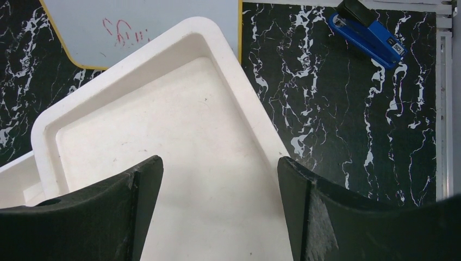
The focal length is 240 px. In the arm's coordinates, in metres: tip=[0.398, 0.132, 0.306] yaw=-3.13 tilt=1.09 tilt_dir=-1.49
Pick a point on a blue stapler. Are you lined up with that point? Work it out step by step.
Blue stapler: pixel (354, 23)
Spot straight below the gripper: (227, 166)
Offset right in the picture ≈ 0.207 m
Offset up in the picture ≈ 0.268 m
Picture right, in the arm's axes = (cos(yaw), sin(yaw)) = (cos(-3.13), sin(-3.13)) = (-1.000, -0.012)
Picture up, in the arm's axes = (-sin(yaw), cos(yaw)) = (0.012, -1.000)
Move = offset right * picture right + offset up * picture up = 0.207 * (-1.000, -0.012) + 0.268 * (0.012, -1.000) = (-0.204, -0.270) m
Goal = tip + move = (0.398, 0.132) + (-0.204, -0.270) = (0.194, -0.138) m
Length of the move = sqrt((-0.204)^2 + (-0.270)^2) = 0.338 m
Lined up (within 0.02 m)? 0.338 >= 0.02, so no
